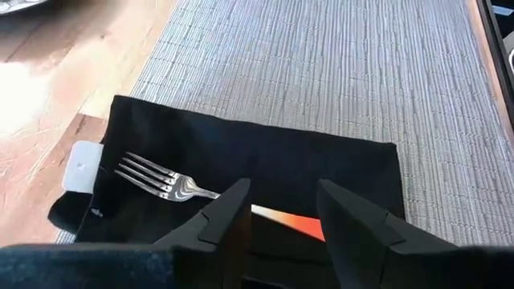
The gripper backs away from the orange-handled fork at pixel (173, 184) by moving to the right.
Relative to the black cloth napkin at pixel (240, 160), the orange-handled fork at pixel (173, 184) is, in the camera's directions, 2 in to the left, 1 in down and 1 in back.
